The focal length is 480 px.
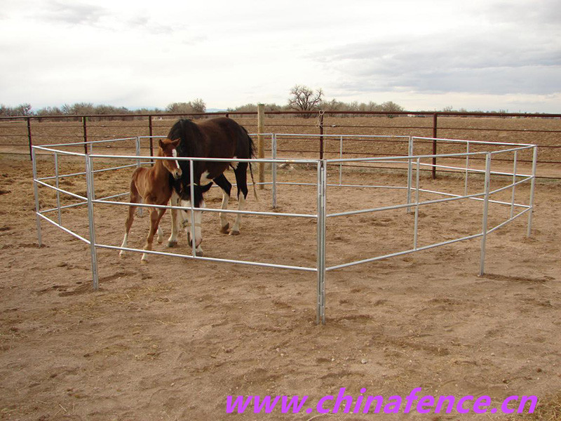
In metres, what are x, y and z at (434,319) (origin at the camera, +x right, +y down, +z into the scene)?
(1.20, 0.85, 3.77)

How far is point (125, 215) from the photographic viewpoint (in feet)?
25.7

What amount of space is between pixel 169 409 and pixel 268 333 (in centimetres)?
106

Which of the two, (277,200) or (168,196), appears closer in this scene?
(168,196)

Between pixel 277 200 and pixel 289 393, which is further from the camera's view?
pixel 277 200

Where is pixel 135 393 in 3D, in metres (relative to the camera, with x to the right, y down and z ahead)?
(-0.84, 1.06, 2.80)

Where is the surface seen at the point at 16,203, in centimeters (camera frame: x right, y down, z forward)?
(-466, -12, 851)

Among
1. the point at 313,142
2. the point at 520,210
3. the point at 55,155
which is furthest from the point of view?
the point at 313,142

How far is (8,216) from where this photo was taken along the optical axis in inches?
299

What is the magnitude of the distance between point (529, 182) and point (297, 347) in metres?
8.89

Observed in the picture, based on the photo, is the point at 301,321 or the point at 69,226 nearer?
the point at 301,321

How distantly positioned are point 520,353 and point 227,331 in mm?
2039

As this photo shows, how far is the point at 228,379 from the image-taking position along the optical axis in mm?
2943

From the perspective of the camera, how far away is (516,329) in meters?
3.59

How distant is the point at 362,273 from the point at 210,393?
251 cm

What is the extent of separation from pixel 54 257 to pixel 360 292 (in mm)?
3543

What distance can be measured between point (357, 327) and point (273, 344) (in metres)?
0.69

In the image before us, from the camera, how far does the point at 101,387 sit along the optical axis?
288 centimetres

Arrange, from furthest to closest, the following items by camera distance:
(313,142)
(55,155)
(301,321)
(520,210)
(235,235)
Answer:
(313,142) > (520,210) > (235,235) > (55,155) > (301,321)

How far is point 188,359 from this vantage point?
3.20 meters

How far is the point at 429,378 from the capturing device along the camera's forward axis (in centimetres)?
291

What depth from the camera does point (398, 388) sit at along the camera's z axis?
2.80 meters

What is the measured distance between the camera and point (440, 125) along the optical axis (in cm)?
2833
